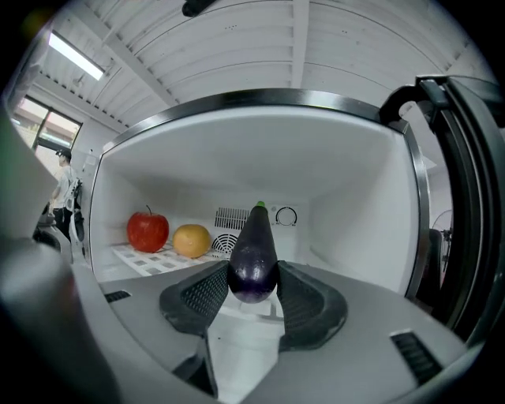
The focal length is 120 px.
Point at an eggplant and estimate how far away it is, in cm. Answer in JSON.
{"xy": [253, 254], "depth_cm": 10.0}
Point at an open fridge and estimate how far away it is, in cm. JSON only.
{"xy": [359, 197], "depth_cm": 9.3}
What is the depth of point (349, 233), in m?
0.104
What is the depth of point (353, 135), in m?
0.059
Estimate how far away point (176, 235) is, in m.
0.171
